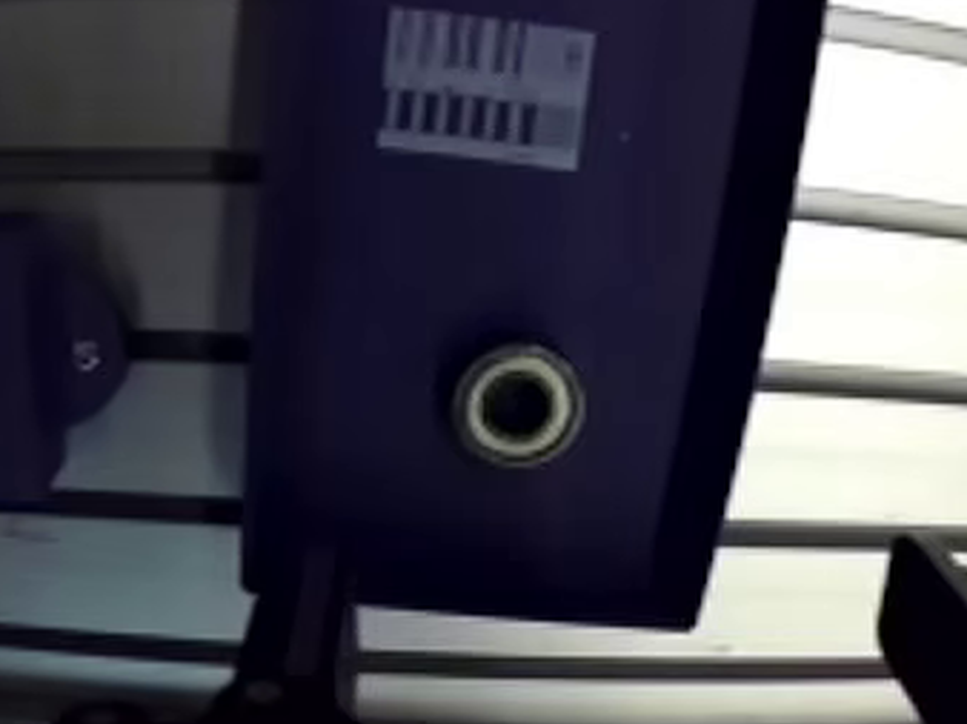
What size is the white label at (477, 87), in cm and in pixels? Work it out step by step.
Actual size ~ 5.0 cm
Edges: (384, 77), (586, 100)
Size in pixels = sqrt((586 - 384)**2 + (100 - 77)**2) = 203 px
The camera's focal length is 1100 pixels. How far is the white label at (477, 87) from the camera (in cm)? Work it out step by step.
Distance from the camera = focal length * actual size / size in pixels = 1100 * 5.0 / 203 = 27.1 cm
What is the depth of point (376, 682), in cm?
34.2
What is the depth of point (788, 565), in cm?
32.3
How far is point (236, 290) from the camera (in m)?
0.288
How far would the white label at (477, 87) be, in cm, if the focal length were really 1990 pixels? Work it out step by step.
Distance from the camera = focal length * actual size / size in pixels = 1990 * 5.0 / 203 = 49.0 cm
